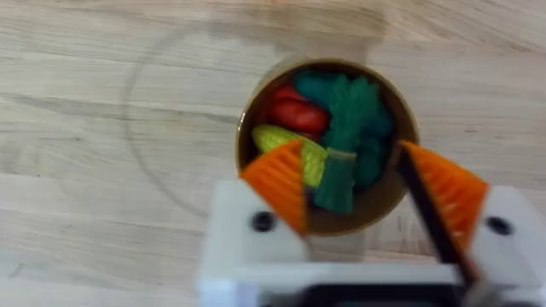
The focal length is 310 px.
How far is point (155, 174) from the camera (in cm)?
35.3
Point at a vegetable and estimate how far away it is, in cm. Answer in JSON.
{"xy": [294, 114], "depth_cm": 27.5}
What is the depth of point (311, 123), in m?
0.272
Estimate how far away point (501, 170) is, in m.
0.331
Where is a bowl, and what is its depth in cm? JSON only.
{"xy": [376, 199], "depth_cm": 27.0}
